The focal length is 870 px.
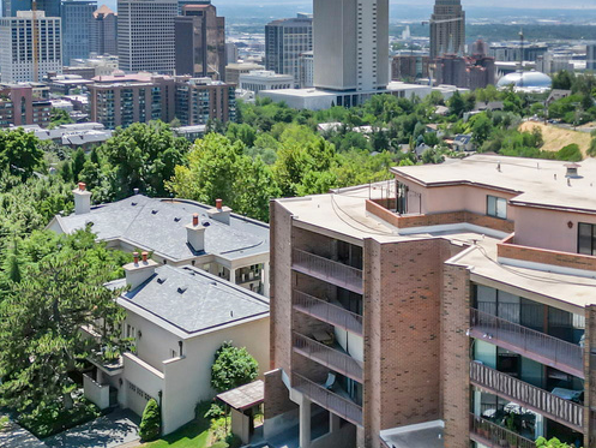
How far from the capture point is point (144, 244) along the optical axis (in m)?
57.0

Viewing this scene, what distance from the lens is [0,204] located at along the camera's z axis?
6569 centimetres

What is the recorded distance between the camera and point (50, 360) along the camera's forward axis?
43374 millimetres

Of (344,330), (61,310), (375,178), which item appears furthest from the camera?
(375,178)

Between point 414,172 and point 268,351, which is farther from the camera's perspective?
point 268,351

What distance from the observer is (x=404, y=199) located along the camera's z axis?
3797 centimetres

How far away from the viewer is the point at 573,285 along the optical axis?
27994 millimetres

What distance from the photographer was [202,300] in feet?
148

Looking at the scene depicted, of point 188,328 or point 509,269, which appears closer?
point 509,269

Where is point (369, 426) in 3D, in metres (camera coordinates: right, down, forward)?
(2.91, 8.08, 35.00)

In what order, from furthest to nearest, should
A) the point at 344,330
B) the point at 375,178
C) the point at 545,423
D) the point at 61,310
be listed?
the point at 375,178, the point at 61,310, the point at 344,330, the point at 545,423

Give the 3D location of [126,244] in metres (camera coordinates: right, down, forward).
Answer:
(-11.12, 1.29, 58.29)

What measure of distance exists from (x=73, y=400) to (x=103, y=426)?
2.99 m

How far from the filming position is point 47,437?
43025 mm

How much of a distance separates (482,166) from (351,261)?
8390 mm

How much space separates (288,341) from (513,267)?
12214 mm

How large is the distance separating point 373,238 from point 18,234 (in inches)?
1326

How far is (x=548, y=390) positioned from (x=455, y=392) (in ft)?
12.1

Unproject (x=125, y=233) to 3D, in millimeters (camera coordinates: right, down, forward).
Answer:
(-11417, 599, 59378)

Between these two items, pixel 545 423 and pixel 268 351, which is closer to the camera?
pixel 545 423

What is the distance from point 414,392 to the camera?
111 ft

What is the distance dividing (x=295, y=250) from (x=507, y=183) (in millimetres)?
9547

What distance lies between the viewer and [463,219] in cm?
3583
